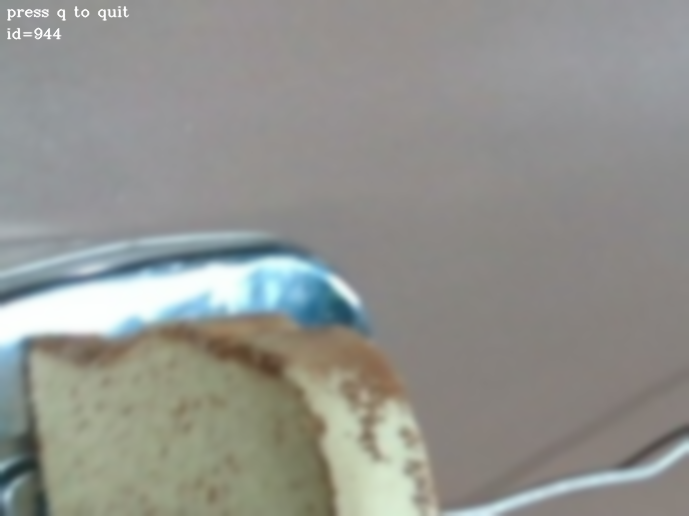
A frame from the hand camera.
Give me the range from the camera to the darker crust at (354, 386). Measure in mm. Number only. 147
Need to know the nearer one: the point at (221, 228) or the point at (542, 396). point at (221, 228)
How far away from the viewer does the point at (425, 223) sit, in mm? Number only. 561
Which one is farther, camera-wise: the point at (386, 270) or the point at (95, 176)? point at (386, 270)
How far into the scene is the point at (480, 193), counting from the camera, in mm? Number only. 585
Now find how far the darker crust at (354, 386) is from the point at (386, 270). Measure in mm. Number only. 398
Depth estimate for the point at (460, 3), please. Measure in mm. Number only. 576
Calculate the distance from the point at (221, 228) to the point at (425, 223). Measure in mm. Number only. 132
